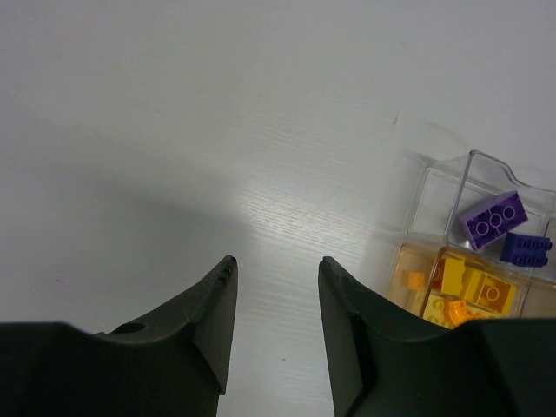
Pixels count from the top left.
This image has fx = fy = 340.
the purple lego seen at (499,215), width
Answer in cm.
Around 4 centimeters, I'd say.
